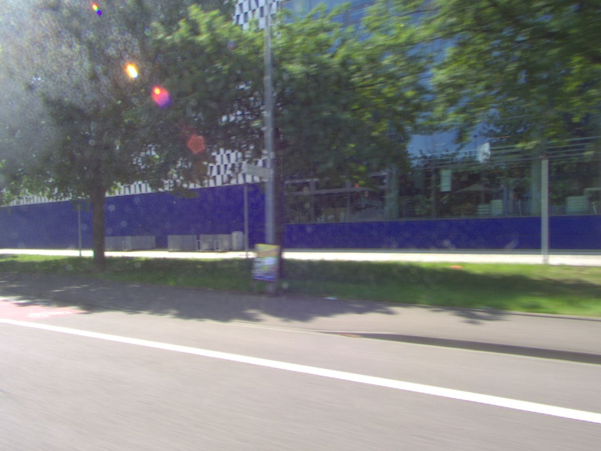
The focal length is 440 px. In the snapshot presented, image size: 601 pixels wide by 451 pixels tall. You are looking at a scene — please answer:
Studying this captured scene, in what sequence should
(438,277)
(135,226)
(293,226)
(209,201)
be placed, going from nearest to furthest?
(438,277) → (293,226) → (209,201) → (135,226)

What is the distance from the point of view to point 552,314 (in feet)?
26.9

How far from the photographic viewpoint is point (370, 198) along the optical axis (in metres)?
44.6

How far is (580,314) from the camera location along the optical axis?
26.4 ft

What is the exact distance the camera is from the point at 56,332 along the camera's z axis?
736 centimetres

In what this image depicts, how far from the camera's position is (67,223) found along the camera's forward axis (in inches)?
1738

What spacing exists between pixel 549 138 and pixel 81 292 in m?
14.5

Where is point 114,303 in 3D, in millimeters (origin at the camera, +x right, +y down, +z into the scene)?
(-4736, 1904, 10866)

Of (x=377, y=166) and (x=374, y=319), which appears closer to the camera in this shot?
(x=374, y=319)

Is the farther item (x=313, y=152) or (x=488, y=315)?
(x=313, y=152)

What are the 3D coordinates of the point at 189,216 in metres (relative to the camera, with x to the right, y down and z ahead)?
(-9.18, -0.70, 35.93)

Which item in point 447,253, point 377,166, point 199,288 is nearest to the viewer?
point 377,166

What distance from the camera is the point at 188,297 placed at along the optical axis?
446 inches

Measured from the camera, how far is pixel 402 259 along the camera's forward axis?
21.7 m

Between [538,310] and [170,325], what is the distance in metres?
6.85

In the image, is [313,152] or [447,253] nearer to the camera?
[313,152]

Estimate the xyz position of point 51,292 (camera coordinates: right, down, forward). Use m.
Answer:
(-7.64, 1.98, 12.96)

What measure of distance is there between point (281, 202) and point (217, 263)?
7.88 meters

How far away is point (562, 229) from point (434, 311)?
60.7ft

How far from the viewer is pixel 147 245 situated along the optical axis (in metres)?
38.4

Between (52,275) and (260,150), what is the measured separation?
35.6 feet

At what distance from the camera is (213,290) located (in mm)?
12245

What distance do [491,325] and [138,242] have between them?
36.2 m
